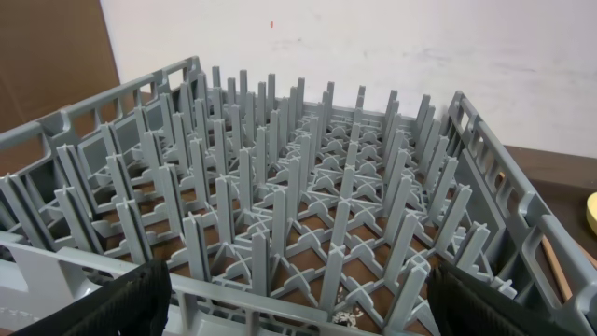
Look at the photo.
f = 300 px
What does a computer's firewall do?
Filters network traffic
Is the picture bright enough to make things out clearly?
Yes, it's well lit
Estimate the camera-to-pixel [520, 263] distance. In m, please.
Approximately 0.25 metres.
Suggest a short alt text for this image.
Grey plastic rack with upright pegs
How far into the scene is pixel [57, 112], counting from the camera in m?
Approximately 0.33 metres.
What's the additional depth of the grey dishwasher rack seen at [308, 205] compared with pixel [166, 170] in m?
Approximately 0.10 metres.
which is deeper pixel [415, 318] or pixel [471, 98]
Pixel [471, 98].
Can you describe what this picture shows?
A grey plastic rack with rows of upright pegs sits on a brown surface in front of a pale wall, with dark gripper fingers at the bottom edge.
